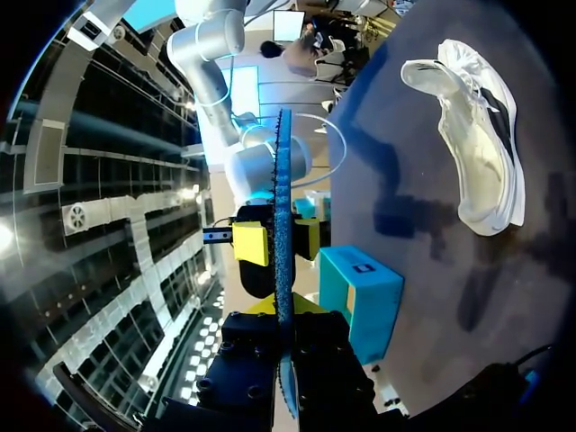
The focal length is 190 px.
The camera is separated from the spot at pixel 238,88 by 1.46 m.
The distance from the camera to the spot at pixel 193,251 is 6.19 m.
The camera is separated from the spot at pixel 441,200 by 0.27 m.
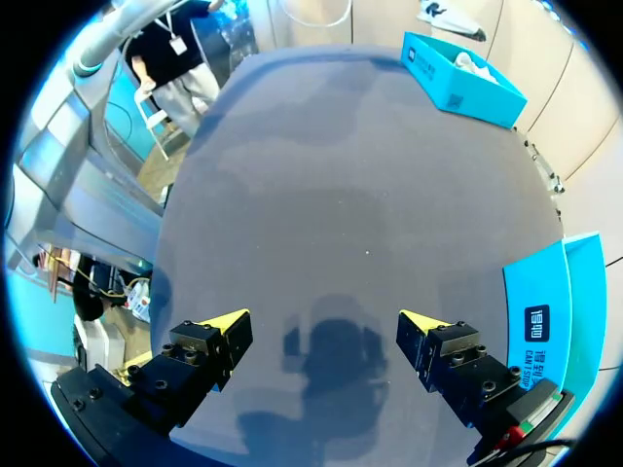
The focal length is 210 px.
The camera is separated from the spot at pixel 377,148 by 0.35 m.
The distance from the camera to the spot at pixel 269,109 is 0.42 m.
The camera is separated from the spot at pixel 214,359 by 0.07 m.
